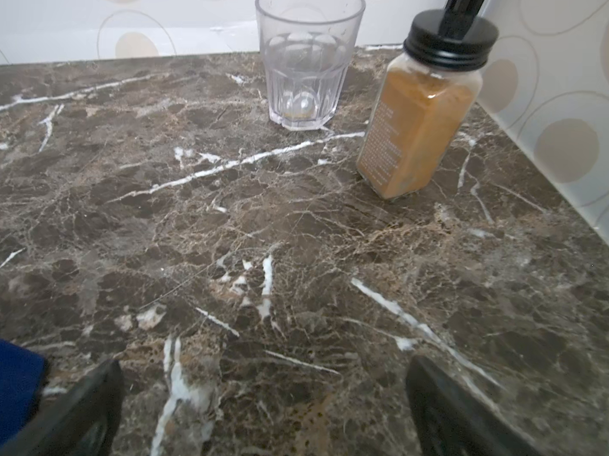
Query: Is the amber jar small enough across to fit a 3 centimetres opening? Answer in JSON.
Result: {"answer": false}
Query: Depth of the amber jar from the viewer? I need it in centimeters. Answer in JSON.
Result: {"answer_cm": 15.6}
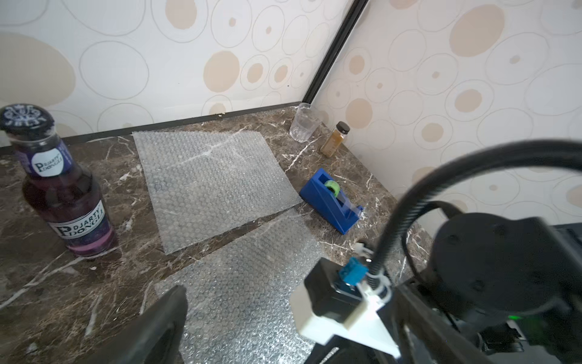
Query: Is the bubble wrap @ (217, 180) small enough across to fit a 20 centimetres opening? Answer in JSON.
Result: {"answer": false}
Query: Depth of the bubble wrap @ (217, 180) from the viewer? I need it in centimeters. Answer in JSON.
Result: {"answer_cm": 44.6}
